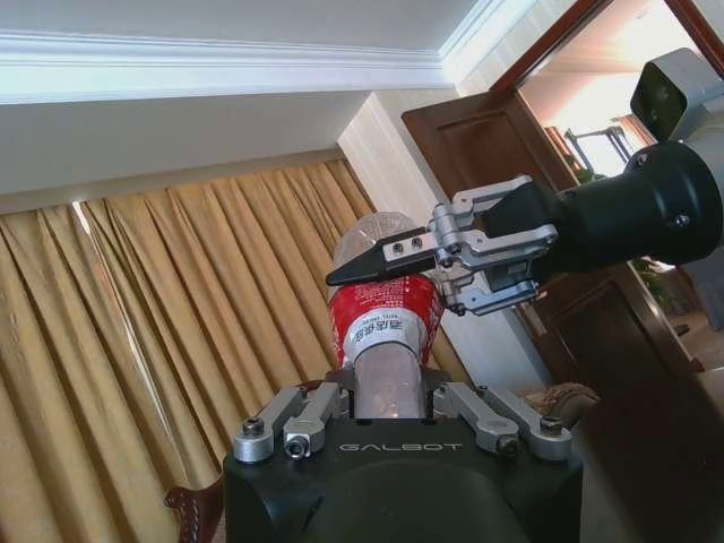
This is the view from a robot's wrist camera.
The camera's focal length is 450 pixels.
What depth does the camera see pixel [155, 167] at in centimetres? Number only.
210
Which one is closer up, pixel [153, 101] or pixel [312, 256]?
pixel [153, 101]
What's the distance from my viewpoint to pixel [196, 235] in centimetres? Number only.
245
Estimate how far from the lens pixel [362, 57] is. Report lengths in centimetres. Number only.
242
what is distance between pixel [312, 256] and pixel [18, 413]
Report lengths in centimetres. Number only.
161
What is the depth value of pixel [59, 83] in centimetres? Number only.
149
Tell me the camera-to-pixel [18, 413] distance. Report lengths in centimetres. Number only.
173
